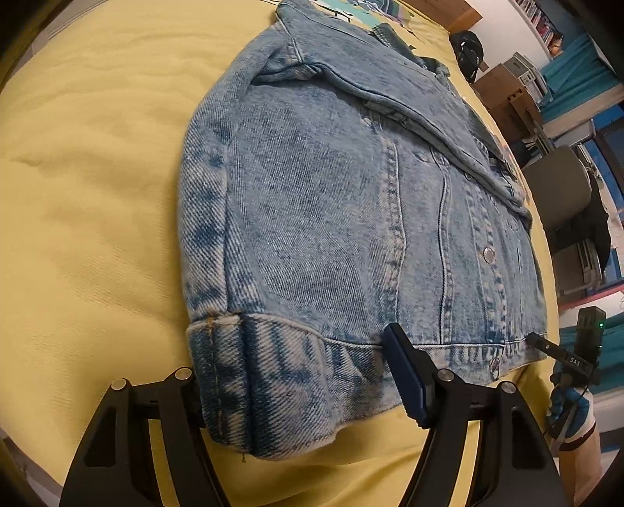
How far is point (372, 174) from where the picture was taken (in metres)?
0.154

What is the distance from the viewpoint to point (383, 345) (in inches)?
4.37

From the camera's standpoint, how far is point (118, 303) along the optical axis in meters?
0.077

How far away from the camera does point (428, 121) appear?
0.189 m

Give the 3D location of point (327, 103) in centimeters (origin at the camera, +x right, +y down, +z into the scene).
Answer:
(1.2, -12.3, 15.6)

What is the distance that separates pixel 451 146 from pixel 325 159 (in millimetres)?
168

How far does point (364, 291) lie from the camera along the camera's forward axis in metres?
0.126

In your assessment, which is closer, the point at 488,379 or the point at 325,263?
the point at 325,263

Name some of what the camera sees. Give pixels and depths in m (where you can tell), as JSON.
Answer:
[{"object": "yellow bed cover", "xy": [89, 188]}, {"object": "hem", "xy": [518, 359]}, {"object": "light blue denim jacket", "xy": [332, 218], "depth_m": 0.129}, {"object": "grey chair", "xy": [561, 188]}, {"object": "black bag", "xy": [467, 51]}]

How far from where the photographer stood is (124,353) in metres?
0.073

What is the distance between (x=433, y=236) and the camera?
0.541ft

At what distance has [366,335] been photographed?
11.7cm

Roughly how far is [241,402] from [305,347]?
0.098 feet

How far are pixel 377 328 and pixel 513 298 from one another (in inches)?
9.10

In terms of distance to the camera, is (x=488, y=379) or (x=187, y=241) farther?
(x=488, y=379)

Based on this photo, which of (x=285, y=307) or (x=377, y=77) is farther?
(x=377, y=77)

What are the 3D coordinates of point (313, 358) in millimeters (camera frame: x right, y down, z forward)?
(1, 35, 84)

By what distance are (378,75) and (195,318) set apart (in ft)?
0.835
